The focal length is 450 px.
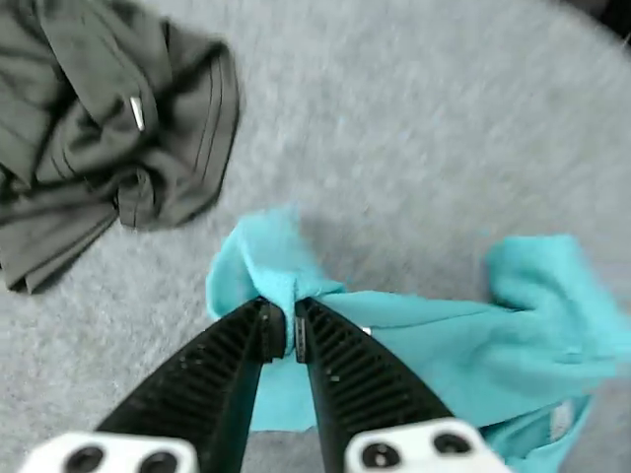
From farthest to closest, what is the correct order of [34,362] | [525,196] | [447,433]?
1. [525,196]
2. [34,362]
3. [447,433]

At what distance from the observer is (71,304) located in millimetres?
275

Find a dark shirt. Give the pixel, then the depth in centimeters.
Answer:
(108, 119), 28.9 centimeters

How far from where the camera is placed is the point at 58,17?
11.90 inches

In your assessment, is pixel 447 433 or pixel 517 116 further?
pixel 517 116

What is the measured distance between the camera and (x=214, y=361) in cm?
9.9

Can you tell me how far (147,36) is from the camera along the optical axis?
31.2 centimetres

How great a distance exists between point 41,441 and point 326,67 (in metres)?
0.303

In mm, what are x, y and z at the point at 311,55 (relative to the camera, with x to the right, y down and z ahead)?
(6, -129, 331)

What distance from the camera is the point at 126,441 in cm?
7.4

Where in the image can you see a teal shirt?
[444,345]

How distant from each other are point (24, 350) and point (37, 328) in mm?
14

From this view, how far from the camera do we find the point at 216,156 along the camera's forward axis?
1.002 ft

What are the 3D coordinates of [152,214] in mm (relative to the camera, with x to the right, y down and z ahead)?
(-98, -11, 291)

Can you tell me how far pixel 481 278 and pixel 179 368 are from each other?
0.262m

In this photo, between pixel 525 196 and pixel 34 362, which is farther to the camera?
pixel 525 196

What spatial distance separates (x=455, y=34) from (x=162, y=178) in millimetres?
247

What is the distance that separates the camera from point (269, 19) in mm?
335

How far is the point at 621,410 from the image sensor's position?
0.306m
